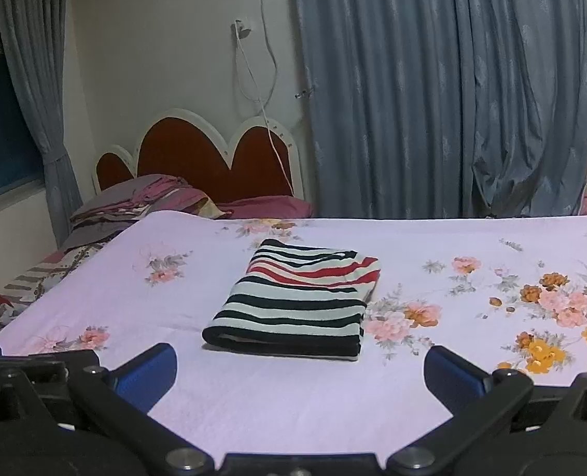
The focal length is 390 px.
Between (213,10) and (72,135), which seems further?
(72,135)

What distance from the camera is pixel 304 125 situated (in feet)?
6.430

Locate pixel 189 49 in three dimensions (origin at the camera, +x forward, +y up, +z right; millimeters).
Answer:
(1954, 1076, -596)

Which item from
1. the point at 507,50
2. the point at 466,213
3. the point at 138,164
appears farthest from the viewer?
the point at 138,164

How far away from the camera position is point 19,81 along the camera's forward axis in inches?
65.05

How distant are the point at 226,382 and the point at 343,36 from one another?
1669 millimetres

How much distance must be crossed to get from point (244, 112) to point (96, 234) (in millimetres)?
1008

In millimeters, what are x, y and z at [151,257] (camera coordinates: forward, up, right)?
(895, -45, -345)

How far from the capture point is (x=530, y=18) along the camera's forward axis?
128.6cm

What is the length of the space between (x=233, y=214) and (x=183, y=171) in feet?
1.450

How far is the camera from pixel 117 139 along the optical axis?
226.9 cm

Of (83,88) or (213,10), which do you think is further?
(83,88)

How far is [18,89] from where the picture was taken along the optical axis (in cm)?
168.0

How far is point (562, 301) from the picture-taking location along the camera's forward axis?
0.530 m

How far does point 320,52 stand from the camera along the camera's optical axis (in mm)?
1727

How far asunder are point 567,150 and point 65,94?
2.901m

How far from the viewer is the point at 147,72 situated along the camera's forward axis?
206.1 centimetres

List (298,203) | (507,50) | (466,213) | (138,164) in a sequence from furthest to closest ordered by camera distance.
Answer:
(138,164), (298,203), (466,213), (507,50)

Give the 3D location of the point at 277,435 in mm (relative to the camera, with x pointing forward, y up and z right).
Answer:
(413, -233, -20)

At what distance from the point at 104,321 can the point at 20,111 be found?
1.959 meters

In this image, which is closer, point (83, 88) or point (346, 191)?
point (346, 191)

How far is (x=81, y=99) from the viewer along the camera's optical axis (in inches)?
87.12

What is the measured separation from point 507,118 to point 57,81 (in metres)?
2.542
